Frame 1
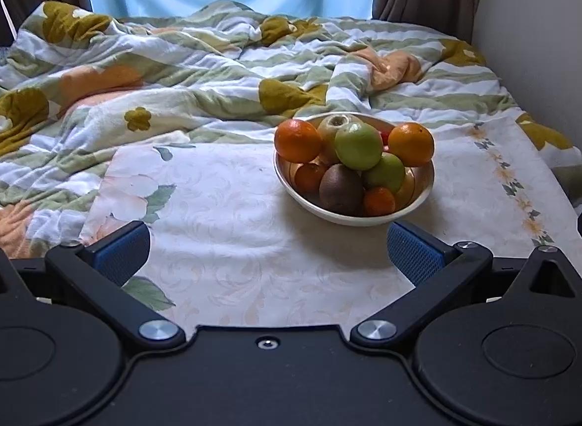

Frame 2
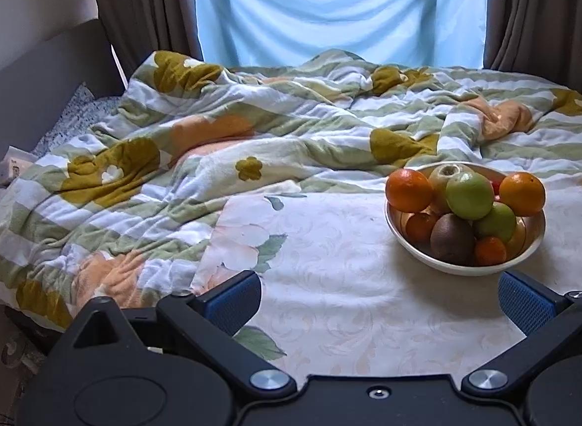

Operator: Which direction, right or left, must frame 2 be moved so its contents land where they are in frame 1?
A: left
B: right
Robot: A
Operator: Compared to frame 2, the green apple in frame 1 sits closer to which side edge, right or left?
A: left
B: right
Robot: A
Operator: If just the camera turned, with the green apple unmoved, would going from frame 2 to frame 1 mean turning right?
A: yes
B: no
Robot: A
